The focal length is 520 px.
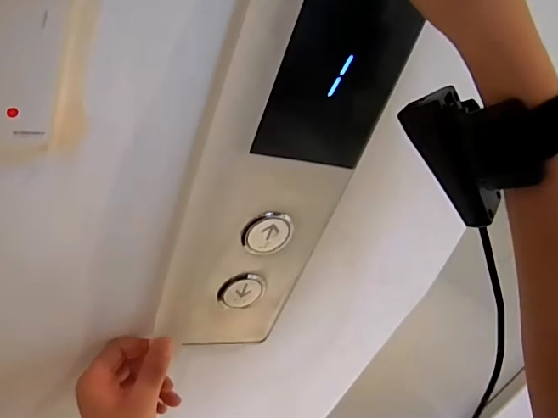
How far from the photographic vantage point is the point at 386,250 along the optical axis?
1.347ft

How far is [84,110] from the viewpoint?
0.829ft

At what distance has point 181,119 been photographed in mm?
283

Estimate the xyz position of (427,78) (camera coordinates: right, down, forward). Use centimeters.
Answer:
(8.3, -7.4, 27.5)

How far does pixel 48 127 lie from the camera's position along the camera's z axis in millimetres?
242

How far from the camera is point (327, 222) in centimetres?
36.3

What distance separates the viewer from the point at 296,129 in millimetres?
294

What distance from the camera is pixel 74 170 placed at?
0.271 metres

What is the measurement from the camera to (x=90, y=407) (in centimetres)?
33.1

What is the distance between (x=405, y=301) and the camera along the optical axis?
46.7 centimetres
